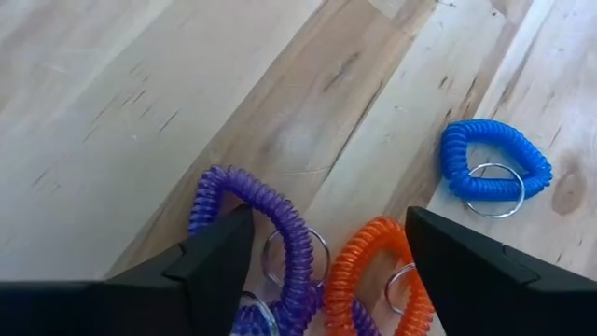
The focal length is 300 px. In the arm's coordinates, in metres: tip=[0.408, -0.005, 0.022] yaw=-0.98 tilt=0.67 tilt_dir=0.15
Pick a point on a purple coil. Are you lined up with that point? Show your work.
Purple coil: at (298, 248)
Spot straight below the gripper: (320, 224)
Gap right in the picture ≈ -0.013 m
Gap up in the picture ≈ -0.009 m
Picture right, in the arm's axes = (cos(yaw), sin(yaw)) = (cos(-0.98), sin(-0.98)) = (0.557, -0.830)
Picture up, in the arm's axes = (-sin(yaw), cos(yaw)) = (0.830, 0.557)
Move = gap right · picture right + gap up · picture up = -0.013 · (0.557, -0.830) + (-0.009) · (0.830, 0.557) = (-0.015, 0.006) m
Goal = tip + move = (0.408, -0.005) + (-0.015, 0.006) = (0.393, 0.001) m
Length of the move = √((-0.015)² + 0.006²) = 0.016 m
Lined up (within 0.02 m)? 0.016 < 0.02, so yes
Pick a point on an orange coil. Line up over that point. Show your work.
Orange coil: at (367, 271)
Spot straight below the gripper: (320, 224)
Gap right in the picture ≈ 0.019 m
Gap up in the picture ≈ -0.018 m
Picture right, in the arm's axes = (cos(yaw), sin(yaw)) = (cos(-0.98), sin(-0.98)) = (0.557, -0.830)
Picture up, in the arm's axes = (-sin(yaw), cos(yaw)) = (0.830, 0.557)
Move = gap right · picture right + gap up · picture up = 0.019 · (0.557, -0.830) + (-0.018) · (0.830, 0.557) = (-0.004, -0.026) m
Goal = tip + move = (0.408, -0.005) + (-0.004, -0.026) = (0.404, -0.031) m
Length of the move = √((-0.004)² + (-0.026)²) = 0.026 m
Lined up to begin with (within 0.02 m)? 0.026 ≥ 0.02, so no
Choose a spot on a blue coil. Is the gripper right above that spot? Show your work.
Blue coil: at (492, 161)
Spot straight below the gripper: (320, 224)
Gap right in the picture ≈ 0.084 m
Gap up in the picture ≈ 0.030 m
Picture right, in the arm's axes = (cos(yaw), sin(yaw)) = (cos(-0.98), sin(-0.98)) = (0.557, -0.830)
Picture up, in the arm's axes = (-sin(yaw), cos(yaw)) = (0.830, 0.557)
Move = gap right · picture right + gap up · picture up = 0.084 · (0.557, -0.830) + 0.030 · (0.830, 0.557) = (0.072, -0.053) m
Goal = tip + move = (0.408, -0.005) + (0.072, -0.053) = (0.480, -0.058) m
Length of the move = √(0.072² + (-0.053)²) = 0.089 m
Lined up (within 0.02 m)? 0.089 ≥ 0.02, so no
